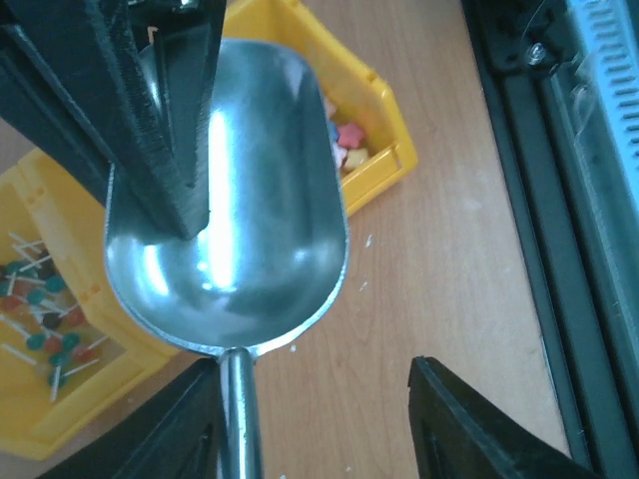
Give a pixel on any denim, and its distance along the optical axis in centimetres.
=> Not in frame.
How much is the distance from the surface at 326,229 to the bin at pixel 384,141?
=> 19.8 cm.
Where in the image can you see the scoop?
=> 260,230
